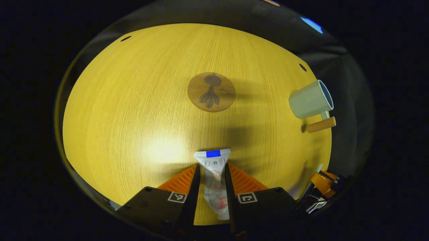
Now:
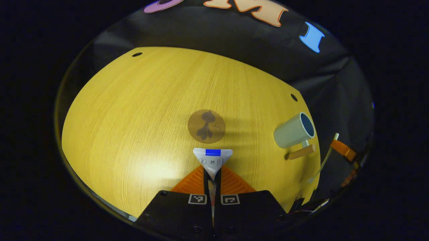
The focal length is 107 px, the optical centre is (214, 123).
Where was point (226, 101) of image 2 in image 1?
[232, 64]
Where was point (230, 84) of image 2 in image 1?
[234, 48]
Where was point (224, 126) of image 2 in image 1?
[233, 89]
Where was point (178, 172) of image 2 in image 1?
[181, 154]
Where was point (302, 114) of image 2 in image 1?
[320, 82]
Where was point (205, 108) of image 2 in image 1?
[208, 71]
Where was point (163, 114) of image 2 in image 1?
[156, 84]
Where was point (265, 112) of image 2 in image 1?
[277, 78]
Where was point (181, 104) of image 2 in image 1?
[178, 70]
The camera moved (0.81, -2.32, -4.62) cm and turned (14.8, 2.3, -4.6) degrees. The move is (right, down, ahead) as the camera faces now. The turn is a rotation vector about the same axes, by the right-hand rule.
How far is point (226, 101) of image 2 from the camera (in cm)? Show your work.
Same point in image 1: (232, 64)
Lens distortion: too large to triangulate
Depth ≈ 29.2 cm
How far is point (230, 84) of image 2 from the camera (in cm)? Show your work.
Same point in image 1: (234, 48)
Lens distortion: too large to triangulate
Depth ≈ 33.7 cm
